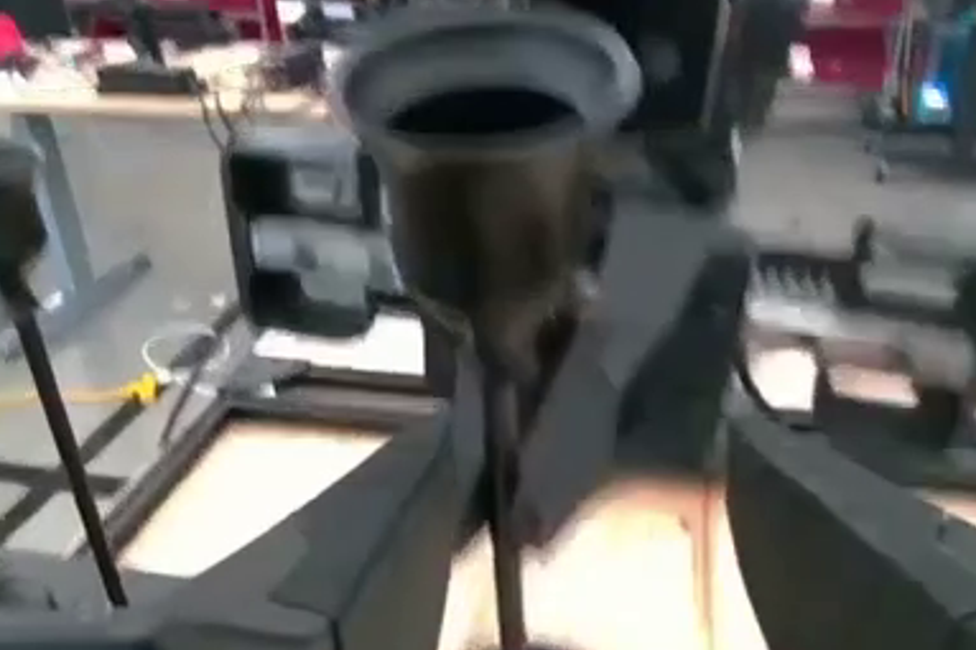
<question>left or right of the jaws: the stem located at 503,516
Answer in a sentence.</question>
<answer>In the photo, the stem located at 503,516 is found to the left of the gripper.</answer>
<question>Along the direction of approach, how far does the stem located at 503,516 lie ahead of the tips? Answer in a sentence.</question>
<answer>To be level with the stem located at 503,516, the gripper must still advance 17 millimetres.</answer>
